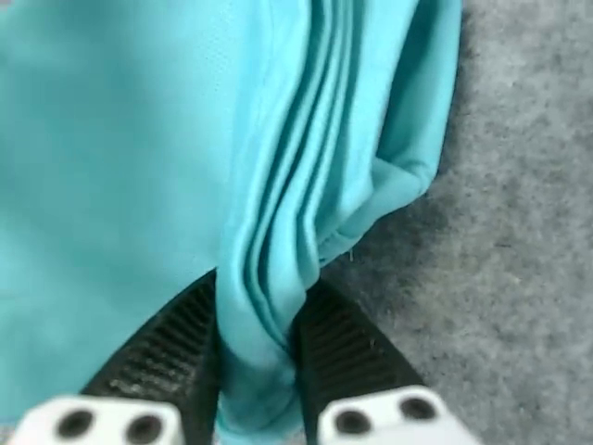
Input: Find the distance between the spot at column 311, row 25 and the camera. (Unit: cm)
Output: 10.1cm
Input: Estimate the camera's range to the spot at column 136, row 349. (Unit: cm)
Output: 9.2cm
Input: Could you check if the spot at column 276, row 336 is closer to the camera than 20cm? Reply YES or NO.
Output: YES
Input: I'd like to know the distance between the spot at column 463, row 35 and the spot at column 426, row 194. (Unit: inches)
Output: 1.7in
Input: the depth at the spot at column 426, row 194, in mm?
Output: 121mm
